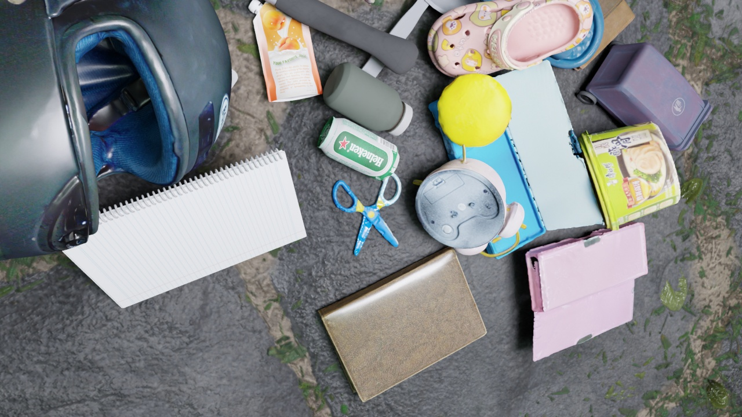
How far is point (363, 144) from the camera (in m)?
0.659
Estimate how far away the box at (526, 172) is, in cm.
74.1
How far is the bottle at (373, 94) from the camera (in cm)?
66.6
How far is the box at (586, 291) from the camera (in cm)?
80.6
